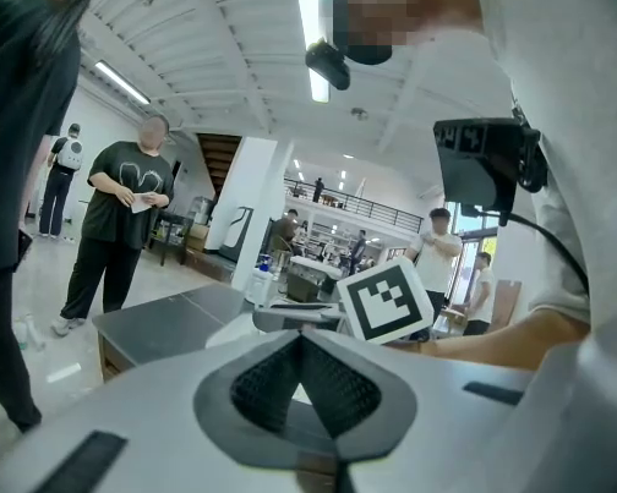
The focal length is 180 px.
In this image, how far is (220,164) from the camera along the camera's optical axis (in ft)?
10.795

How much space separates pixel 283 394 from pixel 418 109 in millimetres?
2470

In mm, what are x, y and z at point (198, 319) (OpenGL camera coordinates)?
(-259, -179, -382)

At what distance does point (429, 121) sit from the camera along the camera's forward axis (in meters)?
1.667

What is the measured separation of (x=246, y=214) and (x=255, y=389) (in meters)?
3.027

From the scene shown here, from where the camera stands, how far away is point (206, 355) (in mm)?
72

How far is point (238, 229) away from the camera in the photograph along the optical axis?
9.424ft

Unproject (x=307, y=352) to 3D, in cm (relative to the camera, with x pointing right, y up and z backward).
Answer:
(0.0, -6.1, -9.7)

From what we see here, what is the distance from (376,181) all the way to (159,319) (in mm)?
3800

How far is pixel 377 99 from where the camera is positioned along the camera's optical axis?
1628 millimetres

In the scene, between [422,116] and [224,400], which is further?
[422,116]

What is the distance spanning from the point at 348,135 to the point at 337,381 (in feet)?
9.711

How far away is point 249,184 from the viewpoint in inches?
112.06

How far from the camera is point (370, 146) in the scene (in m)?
2.431

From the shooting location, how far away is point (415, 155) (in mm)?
2360

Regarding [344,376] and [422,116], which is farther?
[422,116]

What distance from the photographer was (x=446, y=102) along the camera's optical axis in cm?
129.4

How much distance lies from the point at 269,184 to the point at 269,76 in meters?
1.408

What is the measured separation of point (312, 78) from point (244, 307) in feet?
6.518

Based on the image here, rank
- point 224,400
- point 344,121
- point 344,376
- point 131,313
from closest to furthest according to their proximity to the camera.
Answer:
point 224,400
point 344,376
point 131,313
point 344,121

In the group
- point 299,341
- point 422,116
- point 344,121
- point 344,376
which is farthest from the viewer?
point 344,121

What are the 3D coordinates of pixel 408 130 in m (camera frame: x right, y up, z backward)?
(1.285, 1.457, -1.947)

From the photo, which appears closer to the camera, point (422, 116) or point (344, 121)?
point (422, 116)
